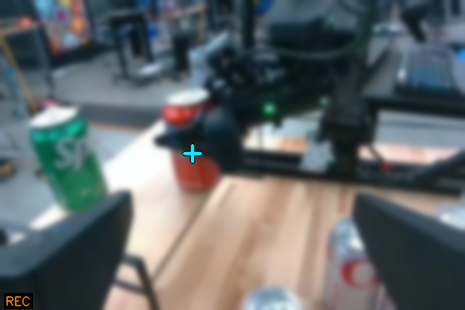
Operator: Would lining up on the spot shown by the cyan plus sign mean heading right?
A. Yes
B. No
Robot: B
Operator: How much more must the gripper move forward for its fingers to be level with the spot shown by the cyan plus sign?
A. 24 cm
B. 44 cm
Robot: A
